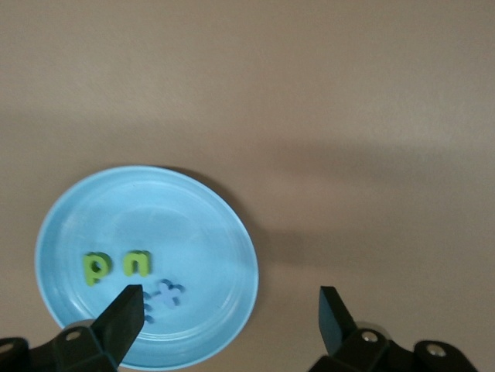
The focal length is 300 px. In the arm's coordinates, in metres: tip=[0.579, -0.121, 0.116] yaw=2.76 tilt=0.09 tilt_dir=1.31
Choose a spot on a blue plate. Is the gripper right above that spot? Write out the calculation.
Blue plate: at (148, 263)
Where the gripper would land: (237, 238)
Gap right in the picture ≈ -0.085 m
Gap up in the picture ≈ -0.025 m
Picture right, in the arm's axes = (cos(yaw), sin(yaw)) = (cos(2.76), sin(2.76)) = (-0.928, 0.372)
Picture up, in the arm's axes = (-sin(yaw), cos(yaw)) = (-0.372, -0.928)
Move = gap right × picture right + gap up × picture up = -0.085 × (-0.928, 0.372) + (-0.025) × (-0.372, -0.928) = (0.088, -0.008) m
Target = tip + move = (0.579, -0.121) + (0.088, -0.008) = (0.667, -0.129) m
Distance to move = √(0.088² + (-0.008)²) = 0.088 m
Lined up (within 0.02 m)? 0.088 ≥ 0.02, so no
